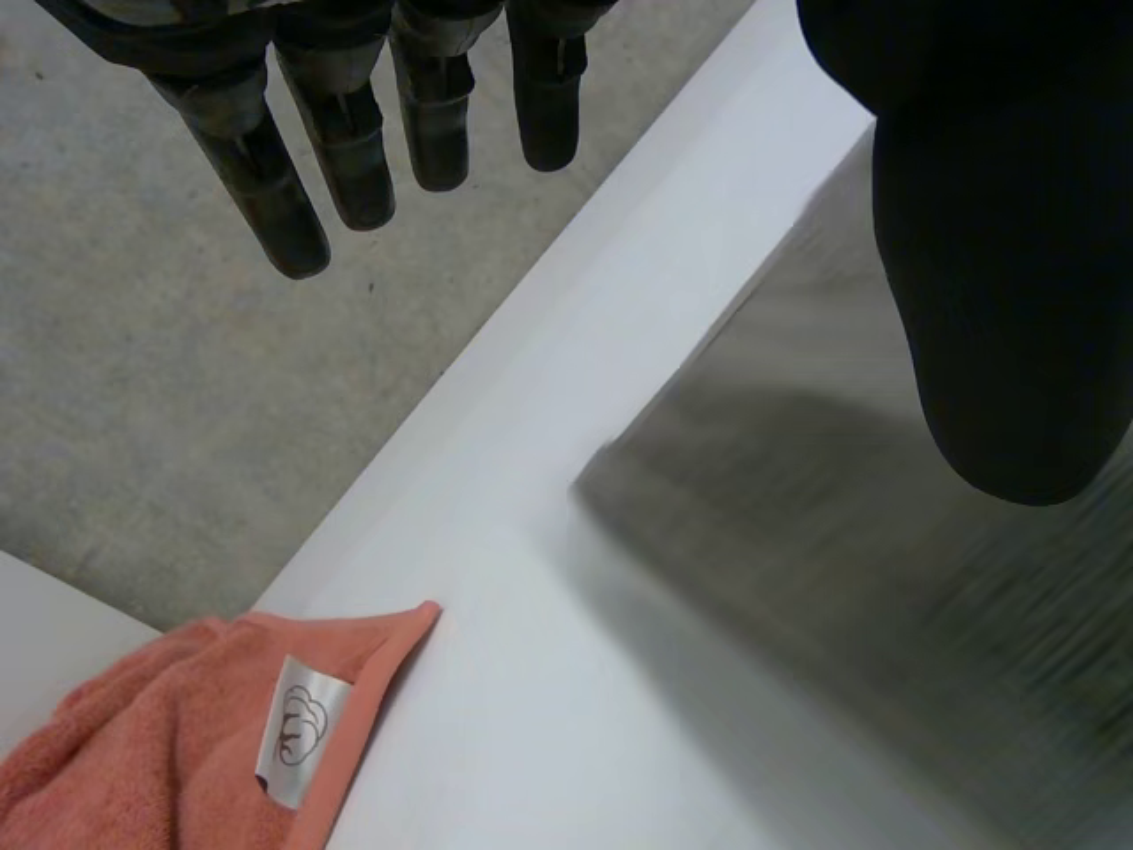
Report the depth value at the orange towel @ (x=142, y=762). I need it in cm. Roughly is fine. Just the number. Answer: 34
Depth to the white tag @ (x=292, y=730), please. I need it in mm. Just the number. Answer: 281
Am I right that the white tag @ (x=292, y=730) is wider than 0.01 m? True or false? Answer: True.
